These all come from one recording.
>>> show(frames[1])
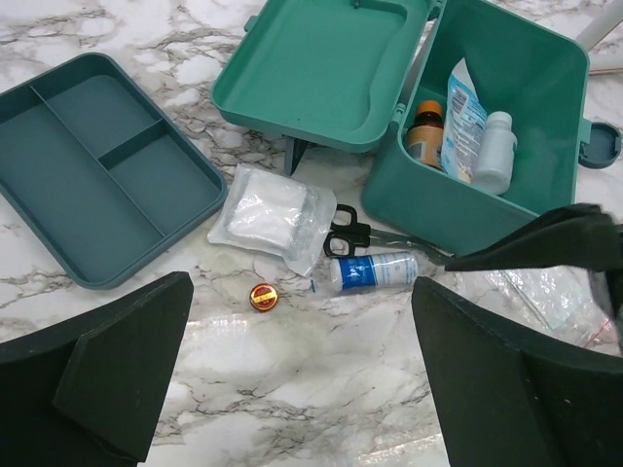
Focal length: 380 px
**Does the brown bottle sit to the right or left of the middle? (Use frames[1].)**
right

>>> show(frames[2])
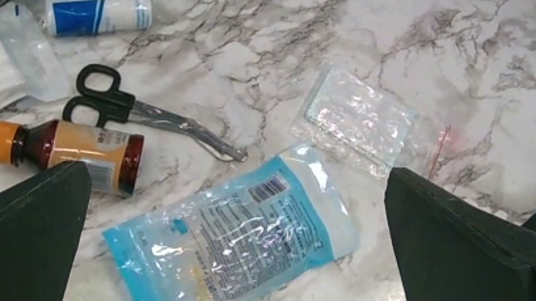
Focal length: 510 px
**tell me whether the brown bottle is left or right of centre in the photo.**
left

